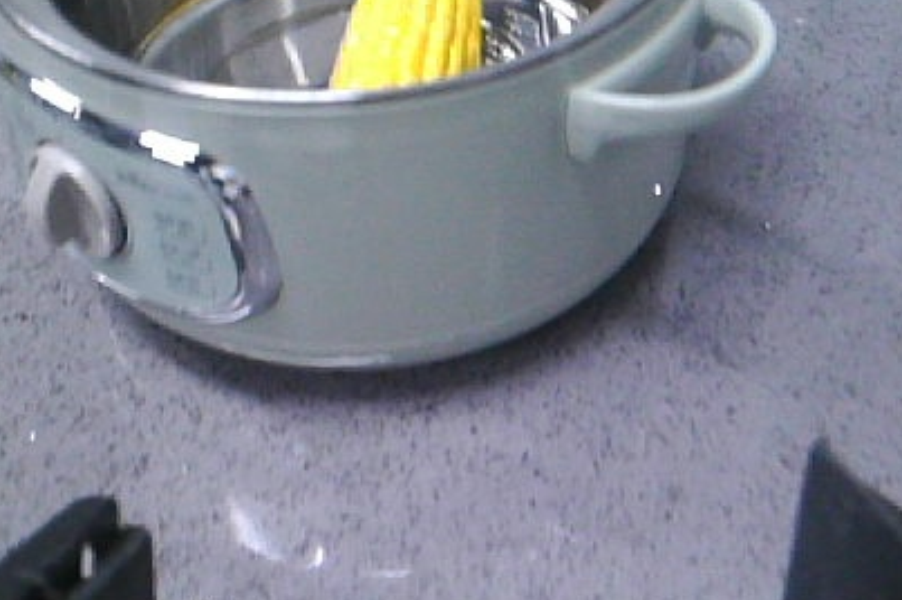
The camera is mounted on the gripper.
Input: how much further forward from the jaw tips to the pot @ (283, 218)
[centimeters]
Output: It's 19.9 centimeters.
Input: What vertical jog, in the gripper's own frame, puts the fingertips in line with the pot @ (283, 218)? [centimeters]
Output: It's 2.6 centimeters down.
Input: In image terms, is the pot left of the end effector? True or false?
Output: true
